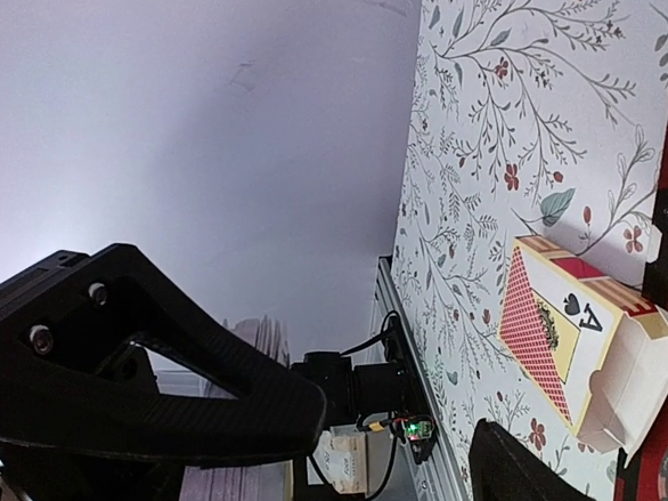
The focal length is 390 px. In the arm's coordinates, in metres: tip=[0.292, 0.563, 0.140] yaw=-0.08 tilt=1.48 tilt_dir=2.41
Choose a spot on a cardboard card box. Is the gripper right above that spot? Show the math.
Cardboard card box: pixel (597, 347)
Spot straight below the gripper: (655, 389)
Gap right in the image ≈ -0.020 m
Gap up in the image ≈ 0.018 m
Image right, in the arm's axes = (cos(yaw), sin(yaw)) = (cos(-0.08), sin(-0.08)) = (0.997, -0.080)
Image up, in the arm's axes = (-sin(yaw), cos(yaw)) = (0.080, 0.997)
Move = gap right * image right + gap up * image up = -0.020 * (0.997, -0.080) + 0.018 * (0.080, 0.997) = (-0.018, 0.020) m
New position = tip + move = (0.292, 0.563) + (-0.018, 0.020) = (0.274, 0.583) m
Distance to move = sqrt((-0.018)^2 + 0.020^2) = 0.027 m
Lined up (within 0.02 m)? 0.027 >= 0.02, so no
